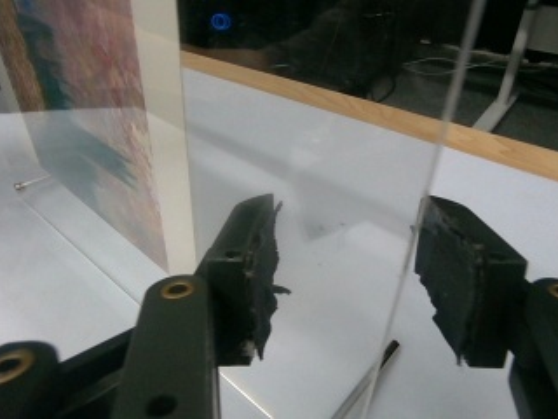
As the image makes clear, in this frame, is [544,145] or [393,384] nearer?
[393,384]

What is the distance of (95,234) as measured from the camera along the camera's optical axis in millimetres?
292

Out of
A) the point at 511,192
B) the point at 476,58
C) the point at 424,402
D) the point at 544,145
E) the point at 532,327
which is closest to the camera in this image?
the point at 532,327

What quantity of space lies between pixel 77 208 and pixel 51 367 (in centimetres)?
29.3

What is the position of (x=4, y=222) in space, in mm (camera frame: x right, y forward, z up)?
(-215, 315, -10)

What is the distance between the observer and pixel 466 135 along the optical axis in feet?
1.195

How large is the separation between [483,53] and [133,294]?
2.022 metres

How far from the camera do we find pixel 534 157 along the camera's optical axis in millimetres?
328

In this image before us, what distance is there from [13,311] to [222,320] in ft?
0.783

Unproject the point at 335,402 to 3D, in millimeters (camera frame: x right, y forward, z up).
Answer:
(28, 186, -96)

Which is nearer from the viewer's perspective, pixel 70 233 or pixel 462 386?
pixel 462 386

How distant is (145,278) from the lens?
10.11 inches

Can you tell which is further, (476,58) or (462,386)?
(476,58)

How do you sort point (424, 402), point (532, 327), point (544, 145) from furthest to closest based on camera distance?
point (544, 145)
point (424, 402)
point (532, 327)

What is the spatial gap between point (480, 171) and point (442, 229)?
0.254 meters

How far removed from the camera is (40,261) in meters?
0.279

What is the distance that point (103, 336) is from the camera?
228mm

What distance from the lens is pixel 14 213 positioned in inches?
12.67

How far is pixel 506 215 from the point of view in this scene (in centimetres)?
26.0

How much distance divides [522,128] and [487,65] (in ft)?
1.509

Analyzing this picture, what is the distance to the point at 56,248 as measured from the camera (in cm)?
28.6

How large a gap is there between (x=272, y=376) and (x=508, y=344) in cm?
15.1

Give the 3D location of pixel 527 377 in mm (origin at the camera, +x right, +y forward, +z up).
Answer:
(43, 62, -29)
